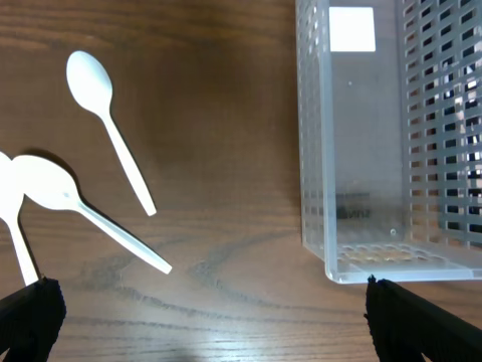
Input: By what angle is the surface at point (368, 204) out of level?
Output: 1 deg.
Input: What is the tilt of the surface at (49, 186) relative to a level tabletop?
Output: 1 deg.
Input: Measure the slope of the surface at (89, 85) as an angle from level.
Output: 1 deg.
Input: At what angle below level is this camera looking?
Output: 81 deg.
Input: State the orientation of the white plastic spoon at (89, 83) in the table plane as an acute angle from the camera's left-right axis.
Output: 59 deg.
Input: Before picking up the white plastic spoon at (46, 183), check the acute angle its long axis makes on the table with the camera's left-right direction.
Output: 42 deg.
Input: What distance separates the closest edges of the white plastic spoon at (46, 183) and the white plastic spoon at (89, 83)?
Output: 0.022 metres.
